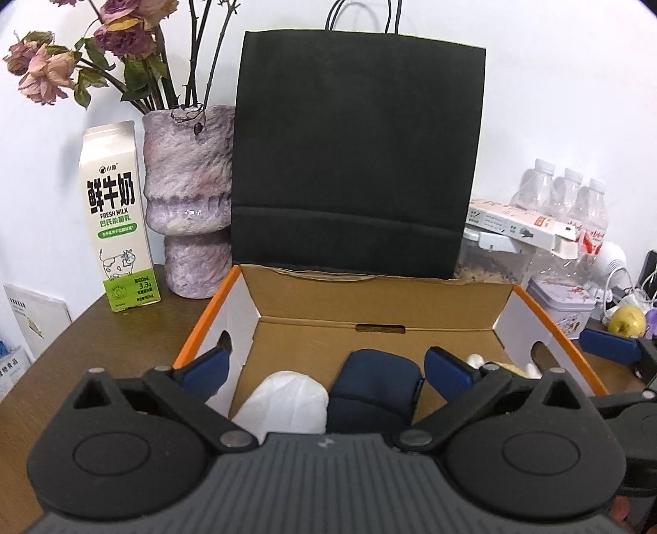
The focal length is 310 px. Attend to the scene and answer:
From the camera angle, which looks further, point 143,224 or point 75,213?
point 75,213

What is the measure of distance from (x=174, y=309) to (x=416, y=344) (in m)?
0.300

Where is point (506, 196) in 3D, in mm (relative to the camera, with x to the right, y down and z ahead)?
(272, -117, 398)

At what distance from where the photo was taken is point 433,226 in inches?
12.26

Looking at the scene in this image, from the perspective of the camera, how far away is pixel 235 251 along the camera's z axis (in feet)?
1.126

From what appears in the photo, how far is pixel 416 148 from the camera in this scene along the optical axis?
279 millimetres

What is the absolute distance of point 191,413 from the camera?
0.220 ft

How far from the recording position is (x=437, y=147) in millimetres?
275

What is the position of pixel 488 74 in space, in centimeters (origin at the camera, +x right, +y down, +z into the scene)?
(22.9, -28.2, 32.1)

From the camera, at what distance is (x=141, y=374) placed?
25.4cm

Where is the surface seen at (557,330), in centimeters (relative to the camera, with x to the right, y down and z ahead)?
(23.1, 5.7, 24.1)

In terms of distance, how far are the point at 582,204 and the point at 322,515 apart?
55.2 centimetres

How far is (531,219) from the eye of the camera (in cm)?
30.3

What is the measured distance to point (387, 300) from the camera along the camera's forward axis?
33.8cm

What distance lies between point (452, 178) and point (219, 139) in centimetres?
25.4

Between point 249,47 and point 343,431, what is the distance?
1.200 ft

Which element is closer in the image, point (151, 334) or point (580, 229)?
point (151, 334)

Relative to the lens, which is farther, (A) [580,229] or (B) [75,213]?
(B) [75,213]

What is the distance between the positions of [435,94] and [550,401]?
0.283 meters

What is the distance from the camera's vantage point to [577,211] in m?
0.364

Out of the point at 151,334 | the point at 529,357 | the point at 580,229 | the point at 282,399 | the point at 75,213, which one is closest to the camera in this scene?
the point at 282,399

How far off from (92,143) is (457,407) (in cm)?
41.0

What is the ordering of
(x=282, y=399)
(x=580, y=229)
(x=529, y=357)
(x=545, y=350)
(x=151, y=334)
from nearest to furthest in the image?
(x=282, y=399)
(x=545, y=350)
(x=529, y=357)
(x=151, y=334)
(x=580, y=229)
